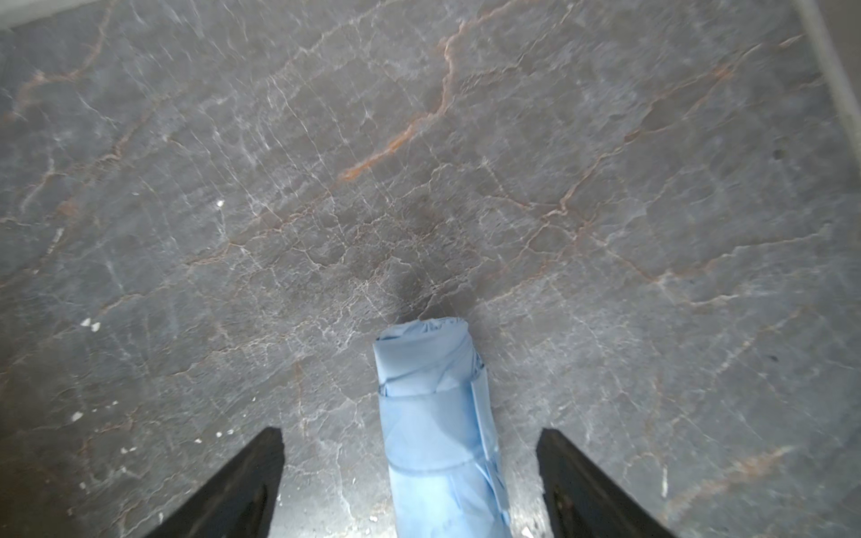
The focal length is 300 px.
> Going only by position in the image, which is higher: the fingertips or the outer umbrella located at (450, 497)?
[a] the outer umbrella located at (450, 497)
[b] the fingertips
b
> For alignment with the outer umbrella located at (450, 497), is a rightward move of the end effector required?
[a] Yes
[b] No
a
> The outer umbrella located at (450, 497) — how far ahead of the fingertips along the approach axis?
0.3 inches
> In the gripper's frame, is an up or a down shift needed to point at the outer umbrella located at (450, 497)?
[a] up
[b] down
b
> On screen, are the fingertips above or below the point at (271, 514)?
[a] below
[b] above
b
